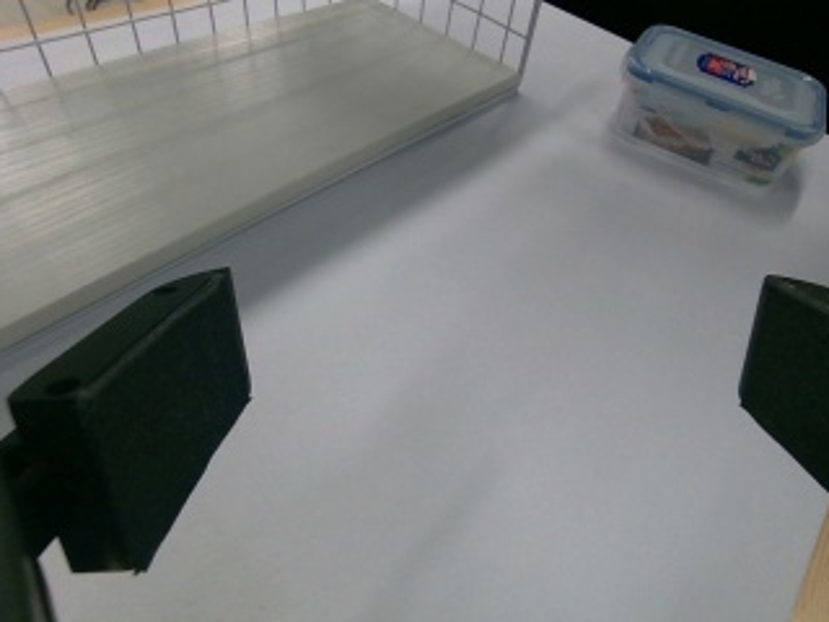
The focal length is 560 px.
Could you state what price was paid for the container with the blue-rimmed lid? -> The price of the container cannot be determined from the photo.
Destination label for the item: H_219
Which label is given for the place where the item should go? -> The label is H_219.
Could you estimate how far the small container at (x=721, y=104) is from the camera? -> 339 mm
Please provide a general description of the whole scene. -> The photo shows a pale, smooth surface viewed between two dark gripper fingers. A clear plastic container with a blue-rimmed lid stands at the upper right, and a flat, pale panel bordered by a wire grid lies at the upper left.
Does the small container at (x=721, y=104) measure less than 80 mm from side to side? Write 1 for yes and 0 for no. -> 0
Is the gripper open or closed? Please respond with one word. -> Open
